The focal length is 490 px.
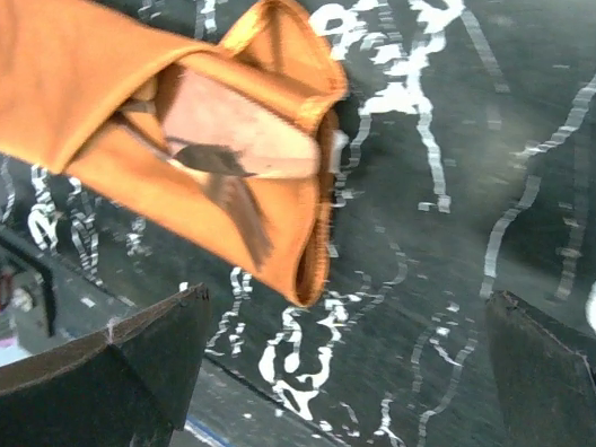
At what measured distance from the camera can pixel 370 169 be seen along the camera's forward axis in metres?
0.202

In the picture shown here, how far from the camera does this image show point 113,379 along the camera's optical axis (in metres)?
0.096

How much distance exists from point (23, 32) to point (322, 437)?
0.872ft

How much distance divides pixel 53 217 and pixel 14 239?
69mm

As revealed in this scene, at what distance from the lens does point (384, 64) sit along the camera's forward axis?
0.603ft

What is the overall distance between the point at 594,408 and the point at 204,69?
18.8cm

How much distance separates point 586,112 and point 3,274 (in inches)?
17.05

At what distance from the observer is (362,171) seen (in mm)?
205

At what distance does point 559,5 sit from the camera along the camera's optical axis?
0.143 metres

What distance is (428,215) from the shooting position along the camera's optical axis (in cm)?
19.4

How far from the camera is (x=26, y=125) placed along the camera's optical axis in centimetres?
29.1

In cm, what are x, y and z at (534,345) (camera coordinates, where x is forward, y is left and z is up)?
(9.7, -5.0, -2.6)

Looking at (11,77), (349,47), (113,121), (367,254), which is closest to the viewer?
(349,47)

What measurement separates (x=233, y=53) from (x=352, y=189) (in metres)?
0.072

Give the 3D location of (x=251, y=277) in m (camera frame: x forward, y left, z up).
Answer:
(0.266, 0.024, -0.029)

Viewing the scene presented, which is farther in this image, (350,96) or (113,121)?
(113,121)

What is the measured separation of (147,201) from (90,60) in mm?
73

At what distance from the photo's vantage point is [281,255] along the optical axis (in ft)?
0.719

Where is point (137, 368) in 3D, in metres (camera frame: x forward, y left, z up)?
(0.105, 0.033, -0.030)

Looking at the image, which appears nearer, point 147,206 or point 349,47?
point 349,47

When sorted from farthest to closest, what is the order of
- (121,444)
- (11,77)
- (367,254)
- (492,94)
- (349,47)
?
1. (11,77)
2. (367,254)
3. (349,47)
4. (492,94)
5. (121,444)

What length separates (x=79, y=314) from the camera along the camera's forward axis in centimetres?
39.4
